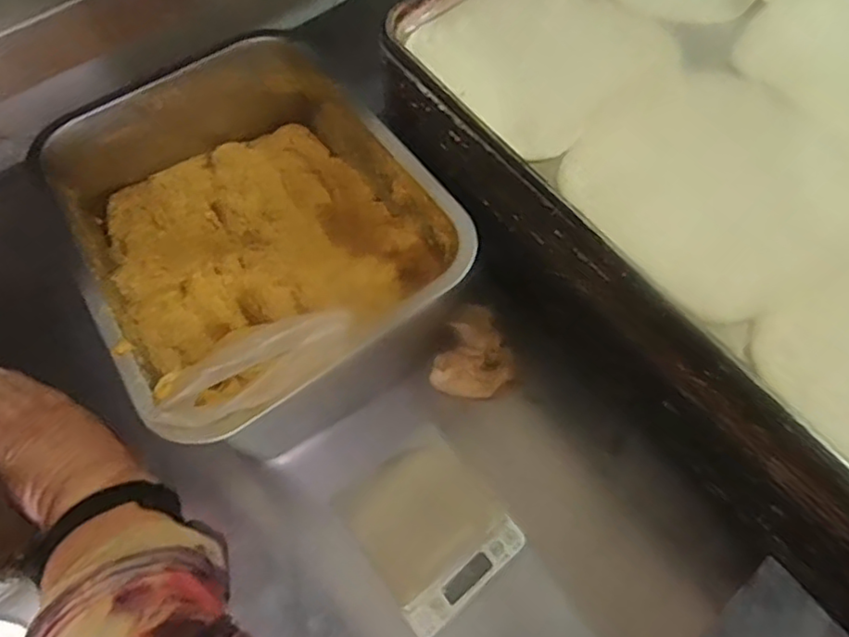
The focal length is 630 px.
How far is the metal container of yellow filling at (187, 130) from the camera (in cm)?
55.3
